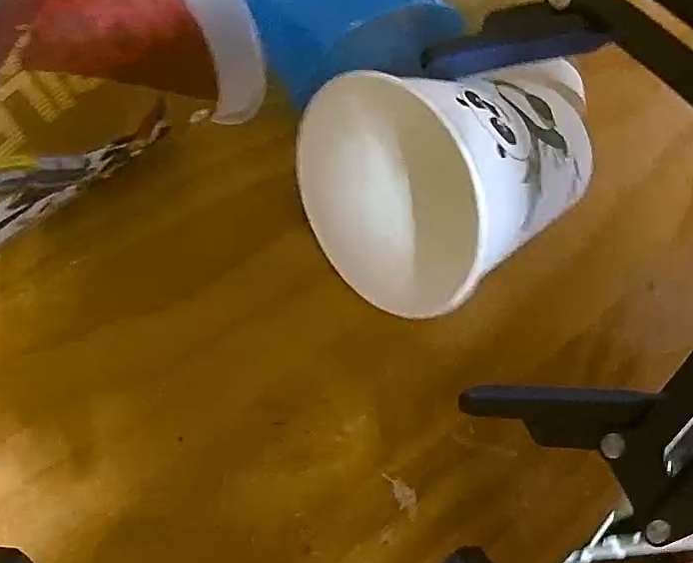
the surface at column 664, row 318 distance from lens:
24.9 cm
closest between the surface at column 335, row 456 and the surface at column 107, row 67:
the surface at column 107, row 67
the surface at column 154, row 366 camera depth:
17.0 cm
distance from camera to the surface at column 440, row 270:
16.5 cm
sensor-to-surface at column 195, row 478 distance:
15.9 cm
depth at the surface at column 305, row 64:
19.0 cm
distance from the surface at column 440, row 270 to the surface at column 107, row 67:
10.0 cm
